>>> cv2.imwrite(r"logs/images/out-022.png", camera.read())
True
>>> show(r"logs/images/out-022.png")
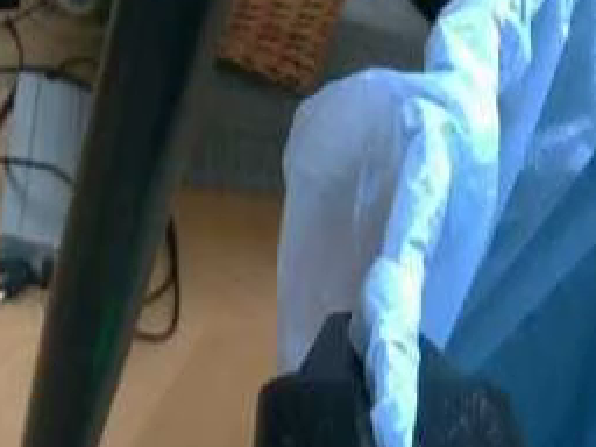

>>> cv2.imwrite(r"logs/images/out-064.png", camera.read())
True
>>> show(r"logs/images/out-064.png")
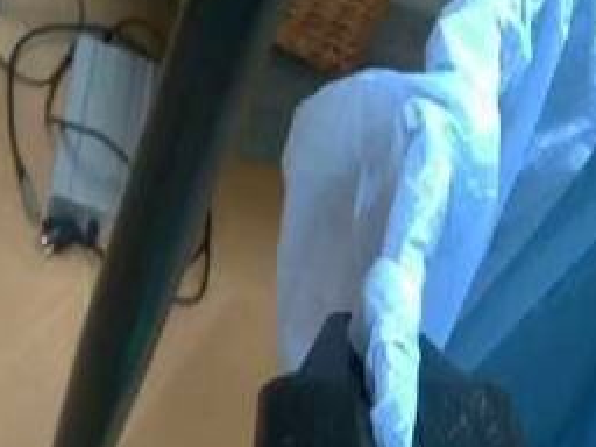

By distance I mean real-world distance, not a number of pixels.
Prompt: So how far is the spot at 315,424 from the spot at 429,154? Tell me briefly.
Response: Approximately 3.3 cm.

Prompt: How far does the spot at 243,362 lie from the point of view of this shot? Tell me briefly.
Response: Roughly 100.9 cm.

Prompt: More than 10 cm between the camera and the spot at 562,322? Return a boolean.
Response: true

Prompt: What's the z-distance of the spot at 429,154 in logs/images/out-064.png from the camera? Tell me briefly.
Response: Roughly 10.9 cm.

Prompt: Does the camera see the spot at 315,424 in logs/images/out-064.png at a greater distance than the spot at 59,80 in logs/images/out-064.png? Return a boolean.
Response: false

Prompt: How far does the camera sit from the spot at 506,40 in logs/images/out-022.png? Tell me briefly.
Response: Somewhere near 12.8 cm.

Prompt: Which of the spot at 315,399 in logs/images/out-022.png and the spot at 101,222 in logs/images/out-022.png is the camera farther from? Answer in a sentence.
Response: The spot at 101,222 in logs/images/out-022.png is more distant.

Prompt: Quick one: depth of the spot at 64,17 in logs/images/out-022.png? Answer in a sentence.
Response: It's roughly 124.1 cm from the lens.

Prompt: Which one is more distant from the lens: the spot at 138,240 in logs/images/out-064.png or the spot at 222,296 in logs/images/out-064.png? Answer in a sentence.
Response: I'd go with the spot at 222,296 in logs/images/out-064.png.

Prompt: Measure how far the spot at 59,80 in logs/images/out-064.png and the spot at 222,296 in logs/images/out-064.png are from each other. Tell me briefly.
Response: About 34.5 cm apart.

